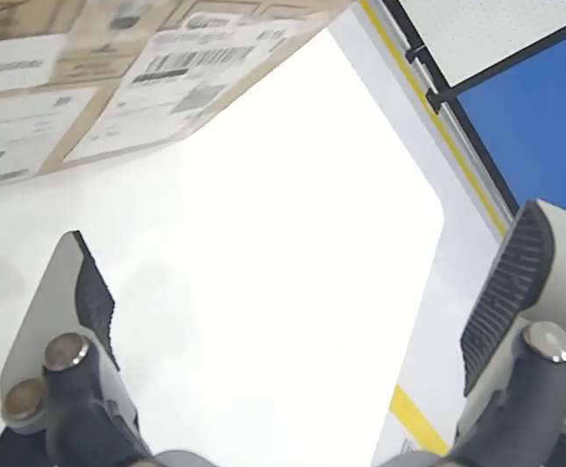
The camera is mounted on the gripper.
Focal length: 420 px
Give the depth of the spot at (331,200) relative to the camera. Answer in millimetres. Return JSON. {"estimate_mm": 412}
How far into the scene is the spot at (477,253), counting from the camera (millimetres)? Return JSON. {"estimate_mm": 2162}
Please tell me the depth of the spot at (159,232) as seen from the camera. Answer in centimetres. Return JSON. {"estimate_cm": 28.4}
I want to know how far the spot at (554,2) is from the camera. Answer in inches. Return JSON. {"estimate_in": 71.4}
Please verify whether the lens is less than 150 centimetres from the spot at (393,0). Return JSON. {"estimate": false}
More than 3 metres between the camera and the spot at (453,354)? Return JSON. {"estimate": false}
